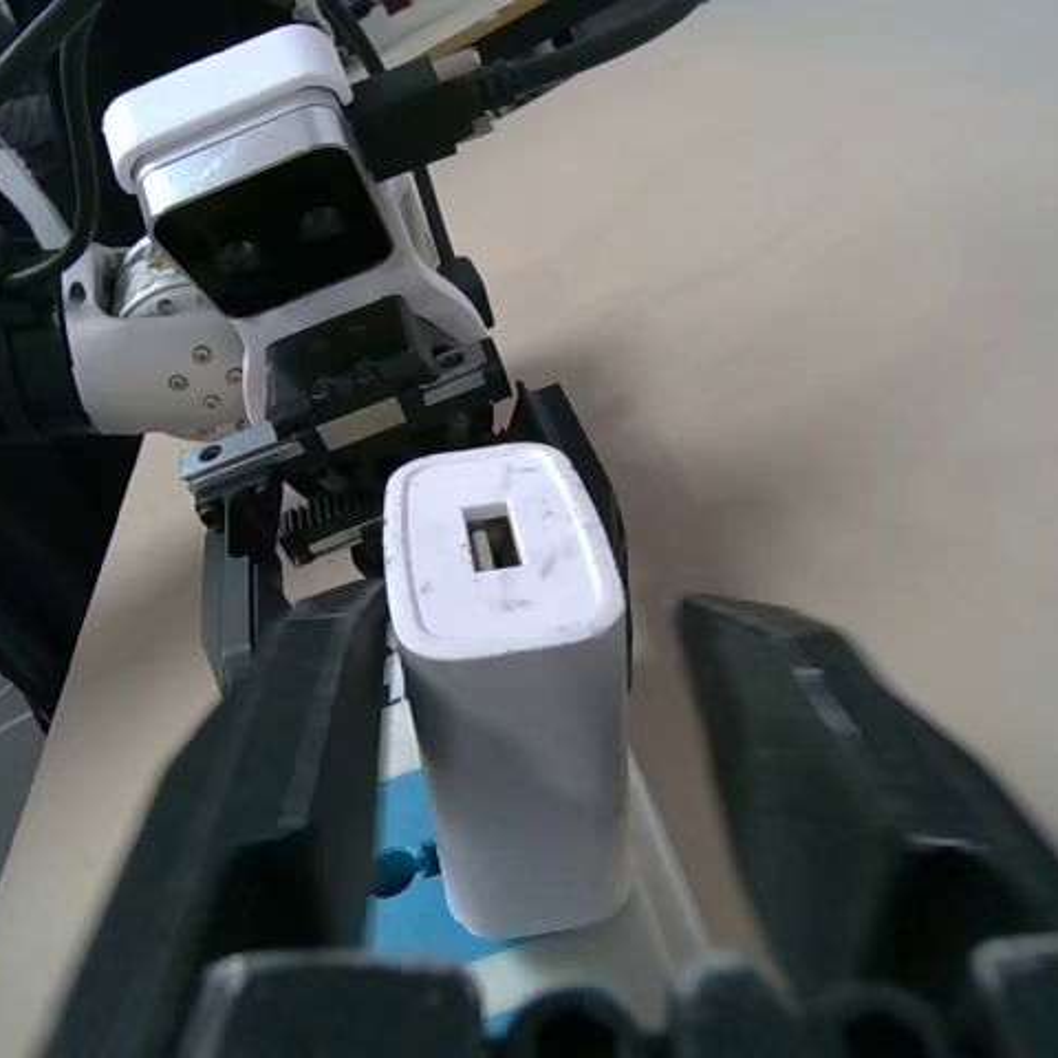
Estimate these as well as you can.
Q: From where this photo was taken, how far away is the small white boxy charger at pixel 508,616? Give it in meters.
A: Around 0.089 meters.
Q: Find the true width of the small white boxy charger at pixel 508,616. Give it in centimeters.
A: Best guess: 2.3 centimeters.
